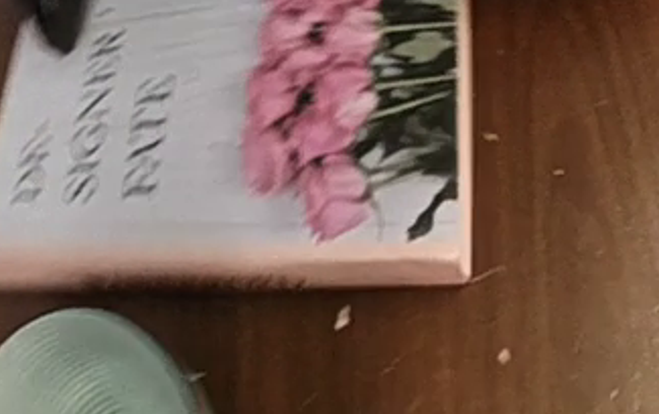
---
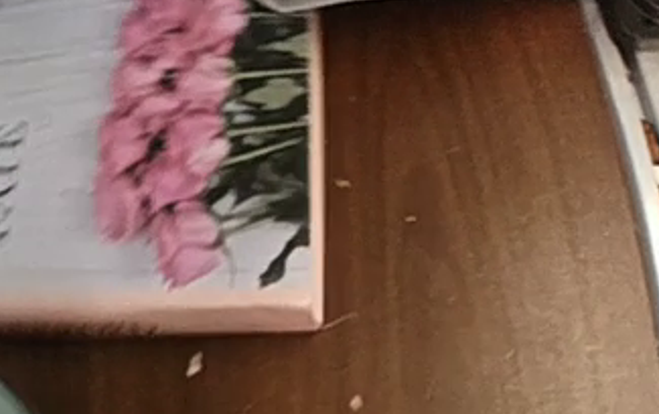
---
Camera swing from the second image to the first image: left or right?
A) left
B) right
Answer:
A
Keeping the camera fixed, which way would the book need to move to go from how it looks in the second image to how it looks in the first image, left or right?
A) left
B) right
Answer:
B
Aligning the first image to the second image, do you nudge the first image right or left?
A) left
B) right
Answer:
A
